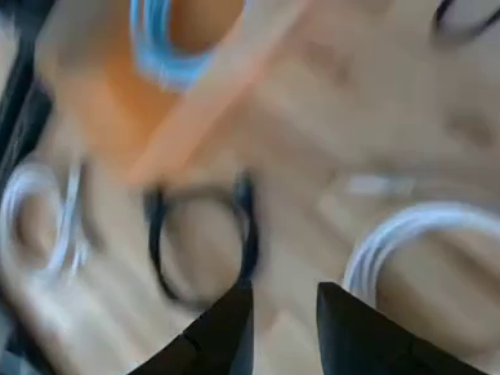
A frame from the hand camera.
1. Along the hand's own axes, what displacement gets it to the orange tray located at 117,89, in centimetres?
left 15.9 / up 5.1 / forward 37.8
